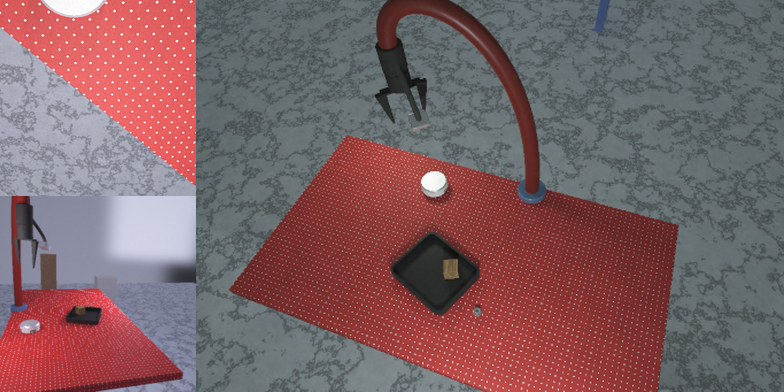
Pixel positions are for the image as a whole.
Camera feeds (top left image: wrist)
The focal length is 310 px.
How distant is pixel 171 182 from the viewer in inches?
68.38

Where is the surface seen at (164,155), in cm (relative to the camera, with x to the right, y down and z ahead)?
(10.6, 9.1, 50.1)

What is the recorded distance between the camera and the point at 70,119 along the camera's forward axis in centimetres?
149.2

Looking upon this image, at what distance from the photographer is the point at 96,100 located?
44.2 cm

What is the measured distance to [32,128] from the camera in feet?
4.99

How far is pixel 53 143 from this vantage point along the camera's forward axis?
157.4 centimetres

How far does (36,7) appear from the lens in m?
0.37

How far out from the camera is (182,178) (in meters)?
1.72

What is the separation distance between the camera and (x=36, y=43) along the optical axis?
39.2 cm

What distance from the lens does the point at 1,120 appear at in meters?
1.49
